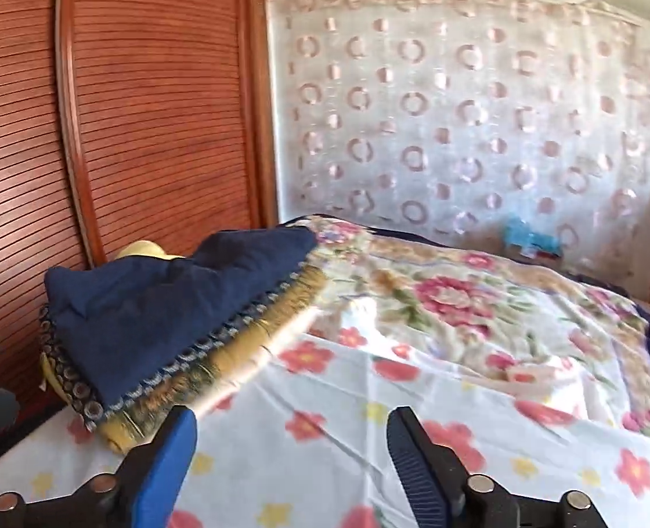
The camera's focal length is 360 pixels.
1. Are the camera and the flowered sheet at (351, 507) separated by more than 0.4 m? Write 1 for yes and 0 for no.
0
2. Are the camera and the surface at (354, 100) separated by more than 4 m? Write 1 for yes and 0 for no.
0
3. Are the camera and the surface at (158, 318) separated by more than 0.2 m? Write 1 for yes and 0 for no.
1
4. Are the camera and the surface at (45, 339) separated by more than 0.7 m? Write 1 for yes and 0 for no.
0
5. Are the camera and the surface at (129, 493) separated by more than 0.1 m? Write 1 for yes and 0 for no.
0
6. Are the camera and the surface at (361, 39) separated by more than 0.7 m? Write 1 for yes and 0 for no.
1
